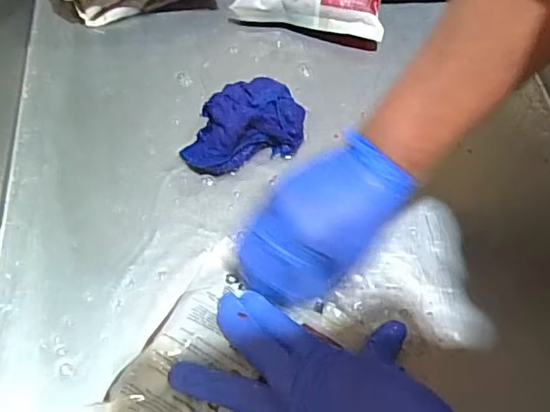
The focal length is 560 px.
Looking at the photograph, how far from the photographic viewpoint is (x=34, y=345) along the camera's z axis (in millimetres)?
383

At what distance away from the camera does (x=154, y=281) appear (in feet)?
1.35

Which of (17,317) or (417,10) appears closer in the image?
(17,317)

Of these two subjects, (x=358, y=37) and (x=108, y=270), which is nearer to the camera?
(x=108, y=270)

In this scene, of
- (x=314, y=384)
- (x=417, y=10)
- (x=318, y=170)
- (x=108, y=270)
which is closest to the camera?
(x=314, y=384)

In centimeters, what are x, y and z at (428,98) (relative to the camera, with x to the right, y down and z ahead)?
(9.1, -6.3, 32.9)

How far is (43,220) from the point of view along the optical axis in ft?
1.40

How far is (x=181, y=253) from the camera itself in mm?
421

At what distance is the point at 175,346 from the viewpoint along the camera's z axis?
0.35 meters

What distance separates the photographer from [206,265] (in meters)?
0.41

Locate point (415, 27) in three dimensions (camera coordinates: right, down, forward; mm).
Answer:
(138, -175, 545)

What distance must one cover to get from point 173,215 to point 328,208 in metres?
0.14

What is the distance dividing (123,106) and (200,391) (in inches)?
10.61

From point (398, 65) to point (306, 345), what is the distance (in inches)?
11.83

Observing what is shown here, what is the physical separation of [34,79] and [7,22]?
8.2 centimetres

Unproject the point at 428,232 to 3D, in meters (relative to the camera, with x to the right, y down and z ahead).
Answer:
(0.119, 0.021, 0.433)

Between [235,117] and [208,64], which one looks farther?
[208,64]

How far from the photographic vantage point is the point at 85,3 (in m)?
0.52

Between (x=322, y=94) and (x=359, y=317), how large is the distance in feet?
0.69

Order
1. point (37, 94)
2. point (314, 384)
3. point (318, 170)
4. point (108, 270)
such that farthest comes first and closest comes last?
1. point (37, 94)
2. point (108, 270)
3. point (318, 170)
4. point (314, 384)

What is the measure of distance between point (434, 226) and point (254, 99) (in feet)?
0.57

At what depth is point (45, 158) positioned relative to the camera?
1.490 feet

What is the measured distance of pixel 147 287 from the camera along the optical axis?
16.10 inches
